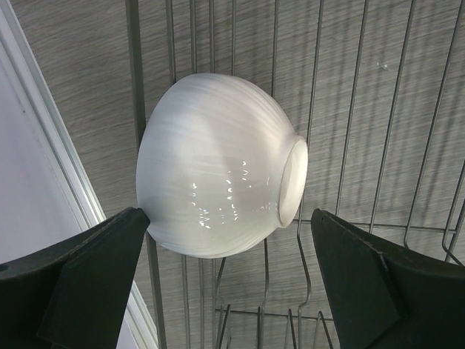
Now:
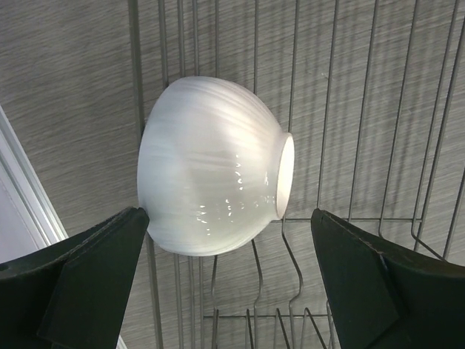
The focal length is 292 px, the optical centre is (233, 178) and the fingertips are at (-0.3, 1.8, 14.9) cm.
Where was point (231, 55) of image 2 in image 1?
[249, 50]
